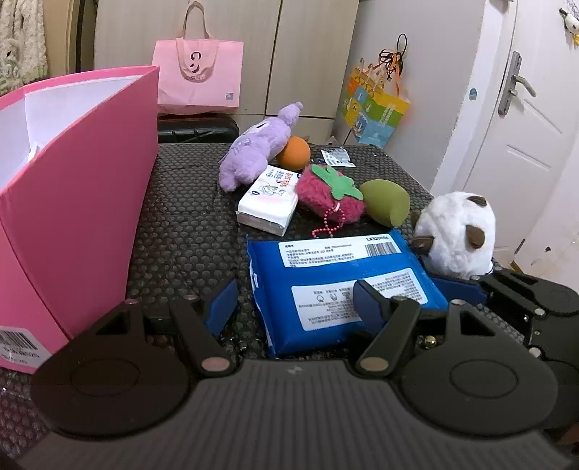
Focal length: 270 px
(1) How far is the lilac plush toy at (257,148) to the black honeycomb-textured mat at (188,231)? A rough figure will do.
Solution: 0.10m
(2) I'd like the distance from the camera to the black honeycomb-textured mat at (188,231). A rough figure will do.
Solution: 0.20m
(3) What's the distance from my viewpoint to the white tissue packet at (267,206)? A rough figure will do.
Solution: 0.21m
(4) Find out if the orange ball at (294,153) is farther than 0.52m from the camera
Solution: no
